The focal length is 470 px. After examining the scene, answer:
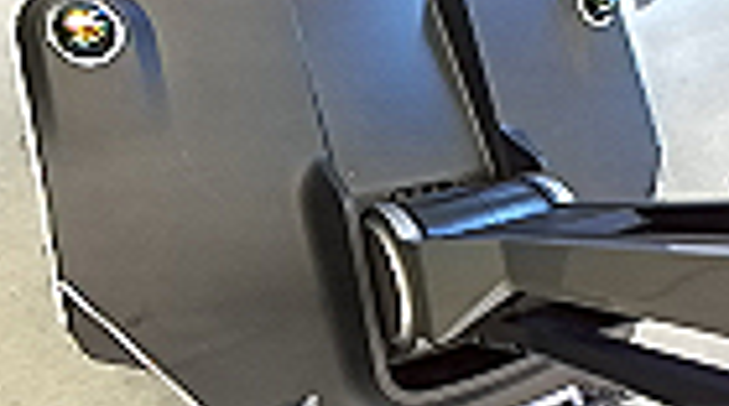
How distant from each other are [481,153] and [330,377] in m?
0.28

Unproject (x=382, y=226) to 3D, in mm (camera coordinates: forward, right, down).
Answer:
(376, 15, 19)

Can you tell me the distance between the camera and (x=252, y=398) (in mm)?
383

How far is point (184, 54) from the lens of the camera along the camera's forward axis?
0.41 m

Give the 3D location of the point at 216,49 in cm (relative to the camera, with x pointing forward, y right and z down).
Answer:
(41.8, -12.9, -13.4)

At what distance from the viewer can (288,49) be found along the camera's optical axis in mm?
438

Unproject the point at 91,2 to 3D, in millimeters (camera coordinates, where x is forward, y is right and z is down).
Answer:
(380, -214, -158)

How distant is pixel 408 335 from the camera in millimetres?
359

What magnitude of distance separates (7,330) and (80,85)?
424 mm

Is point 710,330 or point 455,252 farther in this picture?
point 455,252

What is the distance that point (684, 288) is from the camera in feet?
0.64

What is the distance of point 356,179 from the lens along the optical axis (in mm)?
464

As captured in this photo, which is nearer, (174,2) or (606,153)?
(174,2)

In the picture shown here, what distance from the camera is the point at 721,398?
8.39 inches

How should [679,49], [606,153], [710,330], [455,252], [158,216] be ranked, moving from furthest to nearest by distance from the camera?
[679,49]
[606,153]
[158,216]
[455,252]
[710,330]

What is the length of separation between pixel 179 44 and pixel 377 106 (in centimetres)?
19.4

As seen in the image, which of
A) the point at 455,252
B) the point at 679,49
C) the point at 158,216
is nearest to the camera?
the point at 455,252

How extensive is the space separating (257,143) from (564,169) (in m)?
0.34

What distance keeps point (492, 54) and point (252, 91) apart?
0.864 ft

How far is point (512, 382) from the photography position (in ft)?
1.52

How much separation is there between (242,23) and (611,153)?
0.43 m

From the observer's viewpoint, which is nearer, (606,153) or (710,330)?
(710,330)

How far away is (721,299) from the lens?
181 millimetres
